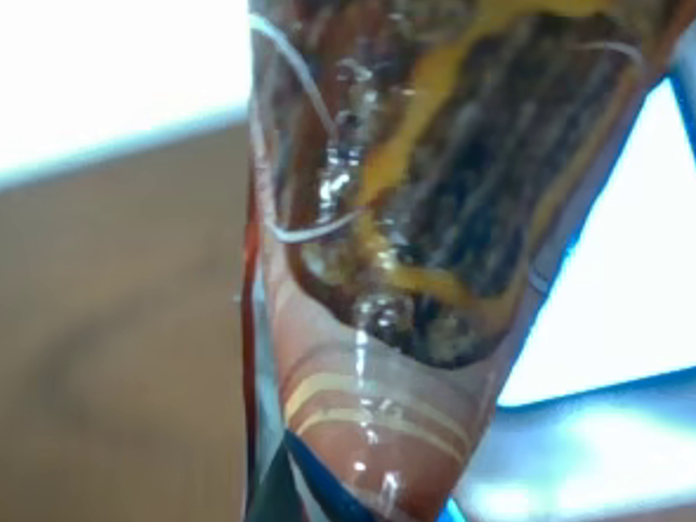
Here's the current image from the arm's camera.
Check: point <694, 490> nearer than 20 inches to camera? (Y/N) Y
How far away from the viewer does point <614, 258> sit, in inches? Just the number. 7.3
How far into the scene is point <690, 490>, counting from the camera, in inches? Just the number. 9.1
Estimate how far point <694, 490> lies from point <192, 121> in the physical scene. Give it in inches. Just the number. 9.2
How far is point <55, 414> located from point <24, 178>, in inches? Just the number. 4.6
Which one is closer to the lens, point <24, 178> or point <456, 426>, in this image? point <456, 426>
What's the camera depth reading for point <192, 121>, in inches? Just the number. 12.9
